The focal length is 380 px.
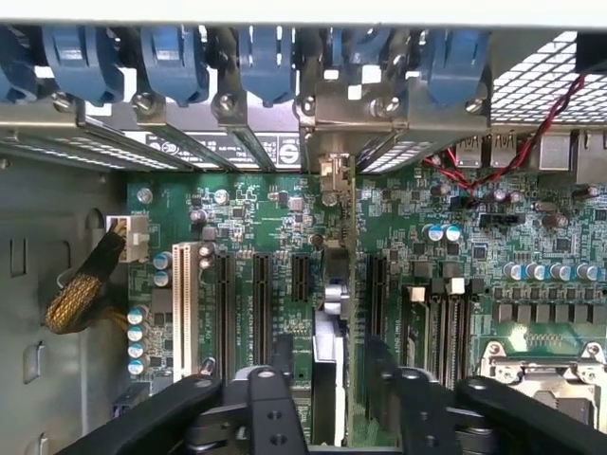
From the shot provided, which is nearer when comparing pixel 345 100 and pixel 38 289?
pixel 345 100

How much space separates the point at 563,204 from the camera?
0.20 m

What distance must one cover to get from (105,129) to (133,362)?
13.8cm

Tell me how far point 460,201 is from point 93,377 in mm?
206

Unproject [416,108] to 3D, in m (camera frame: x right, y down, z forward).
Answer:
(0.028, -0.030, 0.092)

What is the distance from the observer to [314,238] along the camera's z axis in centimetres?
20.0

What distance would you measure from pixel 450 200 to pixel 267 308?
113 mm

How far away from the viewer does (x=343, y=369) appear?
0.15 m

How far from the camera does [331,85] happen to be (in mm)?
92

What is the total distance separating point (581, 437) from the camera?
8.1cm

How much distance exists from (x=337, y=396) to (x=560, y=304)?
0.14m

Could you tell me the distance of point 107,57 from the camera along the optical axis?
3.15 inches

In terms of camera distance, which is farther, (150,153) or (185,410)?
(150,153)

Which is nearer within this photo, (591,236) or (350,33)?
(350,33)

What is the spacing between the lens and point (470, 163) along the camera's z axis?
0.18 metres

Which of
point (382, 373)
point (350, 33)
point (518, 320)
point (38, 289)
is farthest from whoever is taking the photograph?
point (518, 320)

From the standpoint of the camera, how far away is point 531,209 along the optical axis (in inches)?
7.95

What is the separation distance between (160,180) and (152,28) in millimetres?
134

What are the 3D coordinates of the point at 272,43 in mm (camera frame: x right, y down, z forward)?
(-6, -37, 74)

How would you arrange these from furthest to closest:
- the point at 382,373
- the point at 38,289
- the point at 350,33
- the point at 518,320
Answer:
1. the point at 518,320
2. the point at 38,289
3. the point at 382,373
4. the point at 350,33

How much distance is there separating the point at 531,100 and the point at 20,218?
7.42 inches

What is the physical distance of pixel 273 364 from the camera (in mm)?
130

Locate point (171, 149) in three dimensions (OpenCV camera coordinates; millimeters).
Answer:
(-49, -30, 138)
